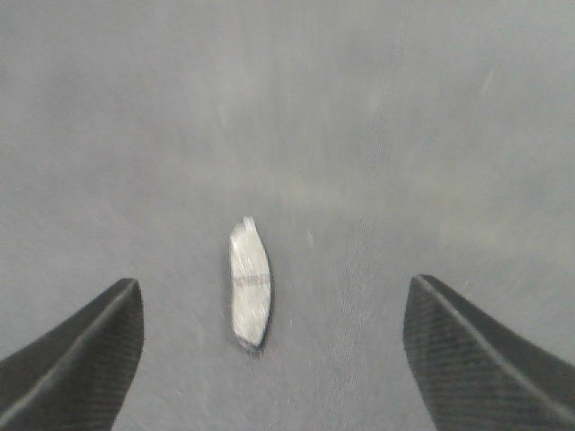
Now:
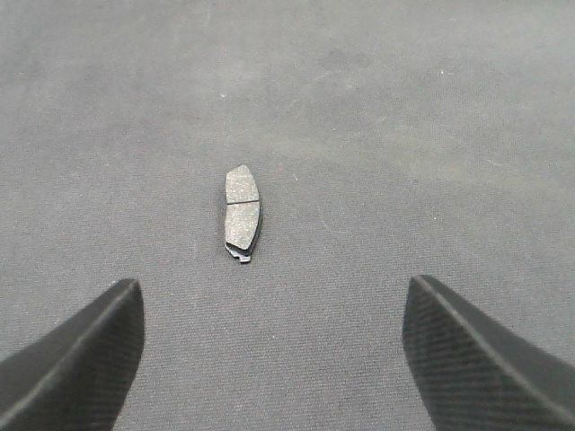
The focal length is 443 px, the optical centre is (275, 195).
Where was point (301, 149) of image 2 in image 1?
[317, 197]
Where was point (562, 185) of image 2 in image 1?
out of view
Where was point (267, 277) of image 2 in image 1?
[280, 372]
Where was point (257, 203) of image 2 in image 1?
[267, 279]
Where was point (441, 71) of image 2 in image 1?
[484, 83]
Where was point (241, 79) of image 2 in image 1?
[244, 92]
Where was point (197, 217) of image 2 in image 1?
[199, 292]
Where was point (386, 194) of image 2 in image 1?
[414, 263]
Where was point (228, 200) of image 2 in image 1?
[234, 274]
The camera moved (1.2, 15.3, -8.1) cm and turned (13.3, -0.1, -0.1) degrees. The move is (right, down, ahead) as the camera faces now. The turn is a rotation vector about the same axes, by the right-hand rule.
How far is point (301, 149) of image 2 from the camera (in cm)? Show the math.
In image 1: (317, 197)
Lens distortion: small
Without the rotation = (317, 197) rotated by (-13.3, 0.1, 0.1) degrees = (319, 302)
Disparity in y = 302 − 149 = 153 px
Pixels from centre = 302 − 195 = 107 px
Depth = (focal length × move down − pixels from centre × move ahead) / disparity = (443 × 15.3 − 107 × (-8.1)) / 153 = (6777.9 − (-866.7)) / 153 = 7644.6 / 153 = 50.0 cm
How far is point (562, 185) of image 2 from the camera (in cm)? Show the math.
In image 1: out of view, so can't triangulate
Depth ≈ 45.8 cm
